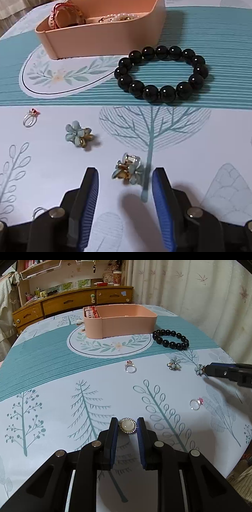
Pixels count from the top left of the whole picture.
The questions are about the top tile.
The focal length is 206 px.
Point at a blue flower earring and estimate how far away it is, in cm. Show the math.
Position in the image: (127, 168)
Opposite edges: (125, 181), (134, 155)
Size in the image = sqrt((134 - 125)**2 + (181 - 155)**2) = 28 px
True size ~ 2.1 cm
Distance = focal length * true size / size in the image = 206 * 2.1 / 28 = 15.5 cm
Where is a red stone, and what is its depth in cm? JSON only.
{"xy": [32, 117], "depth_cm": 21.5}
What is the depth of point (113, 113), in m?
0.191
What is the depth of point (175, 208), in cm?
8.1
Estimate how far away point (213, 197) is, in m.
0.124
